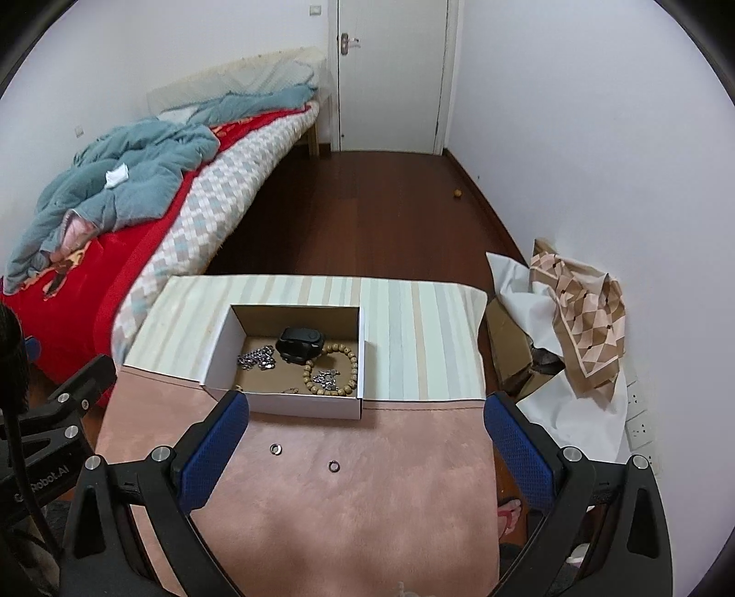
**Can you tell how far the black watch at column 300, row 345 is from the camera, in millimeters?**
351 millimeters

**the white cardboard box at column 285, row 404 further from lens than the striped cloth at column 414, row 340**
no

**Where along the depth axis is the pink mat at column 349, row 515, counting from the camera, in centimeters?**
25.6 centimeters

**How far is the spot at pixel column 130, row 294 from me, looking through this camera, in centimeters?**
40.3 centimeters

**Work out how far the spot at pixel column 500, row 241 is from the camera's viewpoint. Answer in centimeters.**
134.5 centimeters

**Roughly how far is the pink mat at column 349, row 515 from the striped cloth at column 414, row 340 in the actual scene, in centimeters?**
25.4 centimeters

